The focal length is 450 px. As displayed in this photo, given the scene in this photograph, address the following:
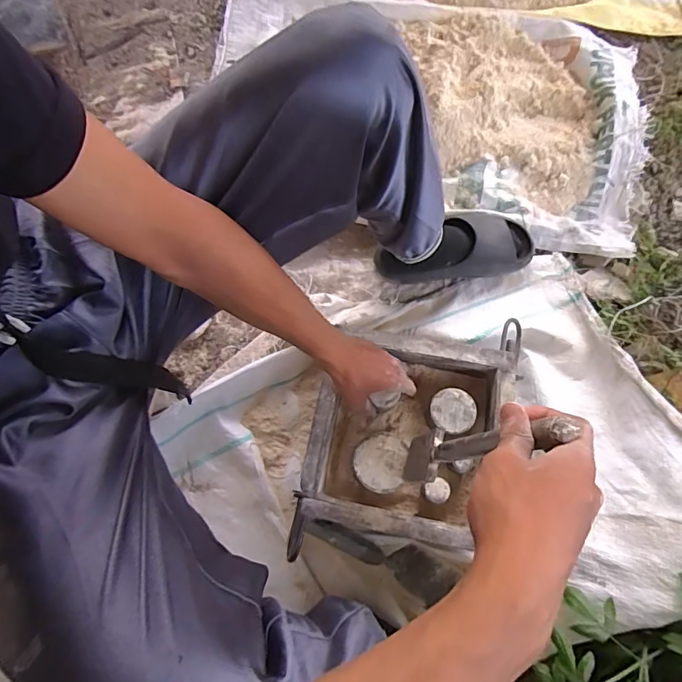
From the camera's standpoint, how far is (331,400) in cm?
58.7

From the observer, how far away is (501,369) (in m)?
0.586

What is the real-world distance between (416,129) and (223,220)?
186mm

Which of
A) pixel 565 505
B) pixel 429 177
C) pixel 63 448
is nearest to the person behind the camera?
pixel 565 505

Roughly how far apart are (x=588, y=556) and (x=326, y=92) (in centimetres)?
57.1

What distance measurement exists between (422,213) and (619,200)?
1.688ft

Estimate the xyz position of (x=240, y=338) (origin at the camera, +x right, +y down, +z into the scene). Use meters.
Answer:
(-0.166, -0.004, 0.746)

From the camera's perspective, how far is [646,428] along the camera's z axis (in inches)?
23.11

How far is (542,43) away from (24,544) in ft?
3.571

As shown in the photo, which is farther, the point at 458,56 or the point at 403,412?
the point at 458,56

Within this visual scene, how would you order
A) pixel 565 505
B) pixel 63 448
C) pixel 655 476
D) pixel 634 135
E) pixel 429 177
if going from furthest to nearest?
1. pixel 634 135
2. pixel 655 476
3. pixel 429 177
4. pixel 63 448
5. pixel 565 505

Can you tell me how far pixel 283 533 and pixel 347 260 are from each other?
44.9cm

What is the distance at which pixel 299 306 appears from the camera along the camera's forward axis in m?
0.425

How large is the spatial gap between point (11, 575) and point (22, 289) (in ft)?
0.773

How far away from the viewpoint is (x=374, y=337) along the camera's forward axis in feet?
1.990

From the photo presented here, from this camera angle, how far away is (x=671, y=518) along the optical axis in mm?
514

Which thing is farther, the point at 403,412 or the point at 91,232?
the point at 403,412

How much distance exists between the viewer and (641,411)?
598mm

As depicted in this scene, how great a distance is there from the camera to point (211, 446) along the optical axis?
67.2cm

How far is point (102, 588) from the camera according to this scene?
25.1 cm

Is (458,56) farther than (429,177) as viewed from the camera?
Yes

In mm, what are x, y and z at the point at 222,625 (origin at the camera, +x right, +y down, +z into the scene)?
(-67, 160, 254)

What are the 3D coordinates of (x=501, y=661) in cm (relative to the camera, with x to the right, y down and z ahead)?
(6.9, 13.8, 19.5)
